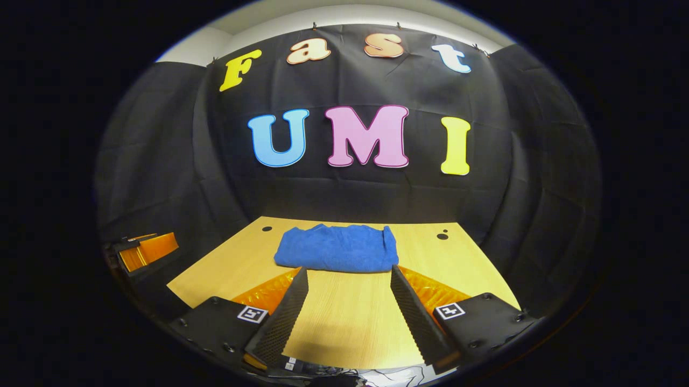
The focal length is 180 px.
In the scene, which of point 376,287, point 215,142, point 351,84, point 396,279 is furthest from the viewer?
point 215,142

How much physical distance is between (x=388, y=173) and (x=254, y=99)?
80.5 cm

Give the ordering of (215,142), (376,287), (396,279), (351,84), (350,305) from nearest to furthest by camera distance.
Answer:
(396,279)
(350,305)
(376,287)
(351,84)
(215,142)

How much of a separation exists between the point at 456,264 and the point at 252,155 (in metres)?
1.070

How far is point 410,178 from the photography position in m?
0.744

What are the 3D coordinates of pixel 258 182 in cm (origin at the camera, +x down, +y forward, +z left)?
(-9.4, 84.9, 47.2)

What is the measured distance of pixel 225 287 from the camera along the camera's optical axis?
1.301 feet

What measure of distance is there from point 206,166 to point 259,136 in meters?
0.396

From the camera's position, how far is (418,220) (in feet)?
2.750

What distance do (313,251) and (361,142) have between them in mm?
549

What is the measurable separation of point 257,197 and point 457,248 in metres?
1.049

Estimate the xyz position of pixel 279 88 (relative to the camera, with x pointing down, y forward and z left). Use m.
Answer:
(-0.604, 0.635, 0.322)

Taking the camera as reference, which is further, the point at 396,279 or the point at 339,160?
the point at 339,160

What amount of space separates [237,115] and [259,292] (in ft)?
3.249

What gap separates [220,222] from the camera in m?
0.867

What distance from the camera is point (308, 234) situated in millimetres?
762

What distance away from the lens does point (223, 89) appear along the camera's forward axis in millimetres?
631

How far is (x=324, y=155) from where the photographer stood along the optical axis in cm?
76.2

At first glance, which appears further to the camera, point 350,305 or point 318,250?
point 318,250

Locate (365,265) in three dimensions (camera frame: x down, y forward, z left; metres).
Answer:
(0.256, 0.534, -0.066)

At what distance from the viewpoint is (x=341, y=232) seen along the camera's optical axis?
771mm

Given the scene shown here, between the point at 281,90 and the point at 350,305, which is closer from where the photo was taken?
the point at 350,305

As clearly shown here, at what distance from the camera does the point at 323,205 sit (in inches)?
34.39
